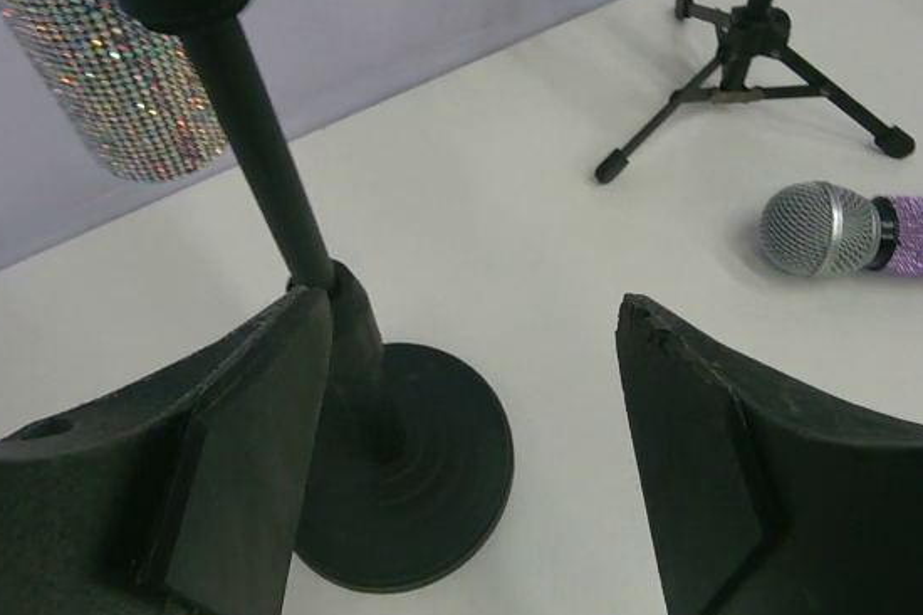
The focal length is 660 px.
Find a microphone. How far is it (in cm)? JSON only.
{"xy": [819, 231], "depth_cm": 32.2}
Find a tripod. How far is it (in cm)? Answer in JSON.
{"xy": [752, 31], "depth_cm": 38.0}
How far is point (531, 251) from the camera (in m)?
0.371
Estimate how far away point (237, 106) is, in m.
0.125
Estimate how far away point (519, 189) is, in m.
0.400
